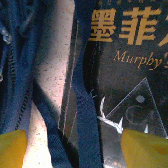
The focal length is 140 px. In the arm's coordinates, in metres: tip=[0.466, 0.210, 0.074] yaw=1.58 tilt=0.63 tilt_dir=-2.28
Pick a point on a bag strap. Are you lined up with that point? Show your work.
Bag strap: at (85, 122)
Where the gripper would land if it went straight down: (94, 120)
Offset right in the picture ≈ -0.009 m
Offset up in the picture ≈ -0.004 m
Picture right, in the arm's axes = (cos(yaw), sin(yaw)) = (cos(1.58), sin(1.58)) = (-0.009, 1.000)
Picture up, in the arm's axes = (-sin(yaw), cos(yaw)) = (-1.000, -0.009)
Move = offset right × picture right + offset up × picture up = -0.009 × (-0.009, 1.000) + (-0.004) × (-1.000, -0.009) = (0.004, -0.009) m
Goal = tip + move = (0.466, 0.210) + (0.004, -0.009) = (0.470, 0.201) m
Distance to move = √(0.004² + (-0.009)²) = 0.010 m
Lined up (within 0.02 m)? 0.010 < 0.02, so yes
